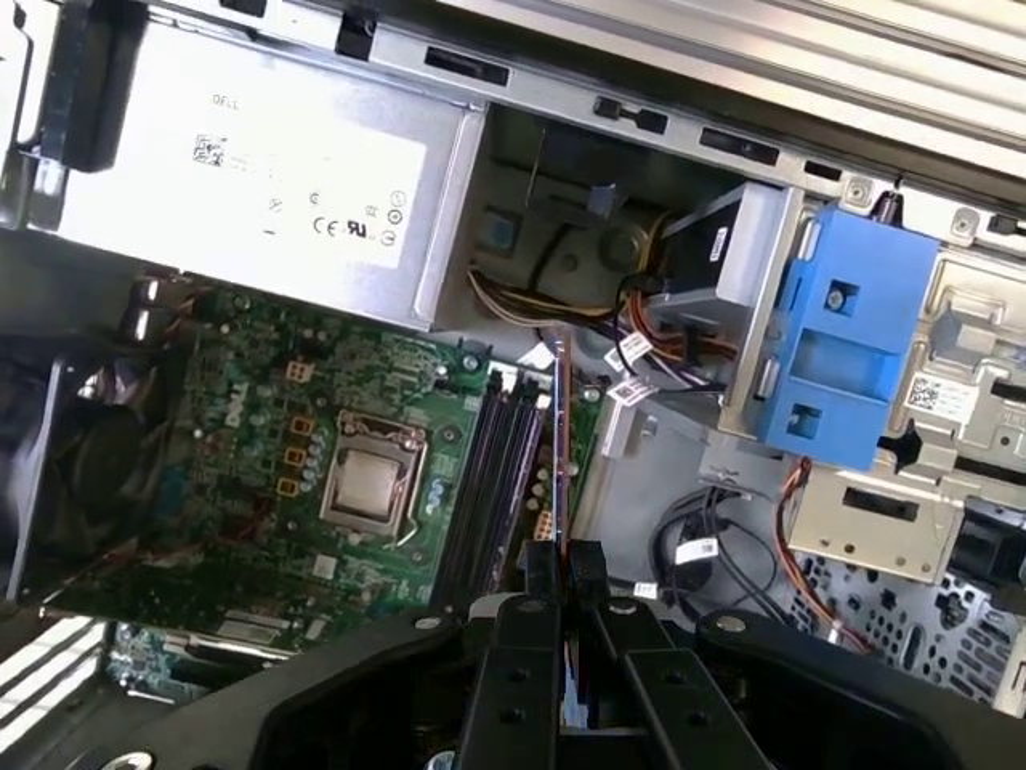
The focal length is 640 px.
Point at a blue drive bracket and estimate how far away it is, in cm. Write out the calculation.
Pixel: (850, 303)
Endpoints: (806, 454), (873, 221)
Size in pixels = √((873 − 806)² + (454 − 221)²) = 242 px
Real size ≈ 8.0 cm
Distance = focal length × real size ÷ size in pixels = 640 × 8.0 ÷ 242 = 21.2 cm
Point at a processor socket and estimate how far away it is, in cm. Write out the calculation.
Pixel: (375, 469)
Endpoints: (364, 531), (385, 420)
Size in pixels = √((385 − 364)² + (531 − 420)²) = 113 px
Real size ≈ 6.5 cm
Distance = focal length × real size ÷ size in pixels = 640 × 6.5 ÷ 113 = 36.8 cm
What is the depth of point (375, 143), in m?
0.212
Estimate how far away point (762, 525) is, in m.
0.392
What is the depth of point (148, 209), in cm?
21.1
